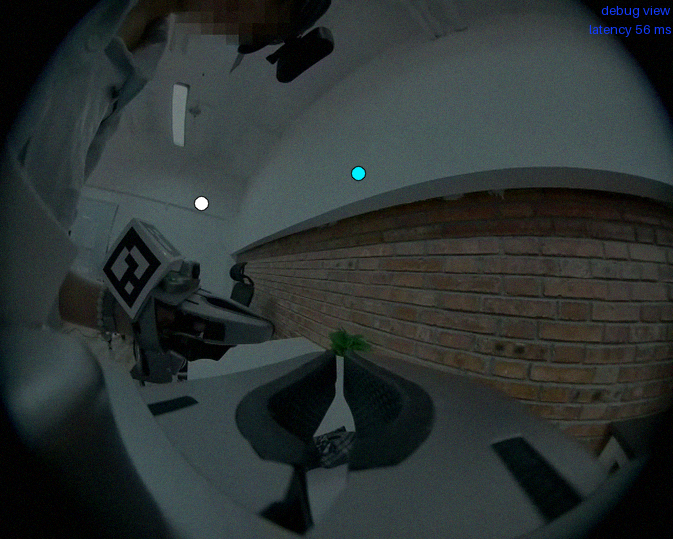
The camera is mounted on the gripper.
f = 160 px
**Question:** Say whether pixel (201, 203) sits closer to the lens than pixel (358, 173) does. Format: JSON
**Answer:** {"value": false}

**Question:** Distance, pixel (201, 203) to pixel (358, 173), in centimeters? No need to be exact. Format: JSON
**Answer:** {"value_cm": 363}

